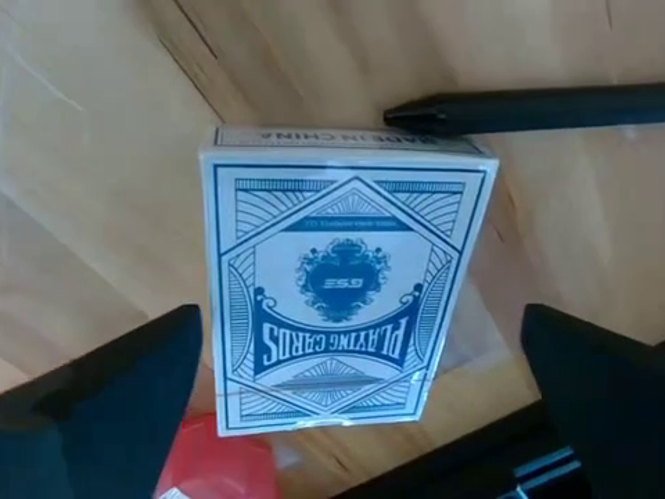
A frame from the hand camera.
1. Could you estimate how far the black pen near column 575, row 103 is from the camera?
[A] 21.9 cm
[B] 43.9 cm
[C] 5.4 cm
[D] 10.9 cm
[D]
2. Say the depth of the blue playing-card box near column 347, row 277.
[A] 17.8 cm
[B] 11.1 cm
[B]
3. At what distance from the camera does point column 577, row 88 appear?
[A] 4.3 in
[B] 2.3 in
[A]
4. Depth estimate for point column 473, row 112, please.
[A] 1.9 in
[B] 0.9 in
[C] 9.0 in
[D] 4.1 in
[D]
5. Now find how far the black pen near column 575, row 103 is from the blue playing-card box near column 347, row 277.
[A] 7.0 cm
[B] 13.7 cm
[A]
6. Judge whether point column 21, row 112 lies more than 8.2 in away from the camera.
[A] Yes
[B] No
[B]
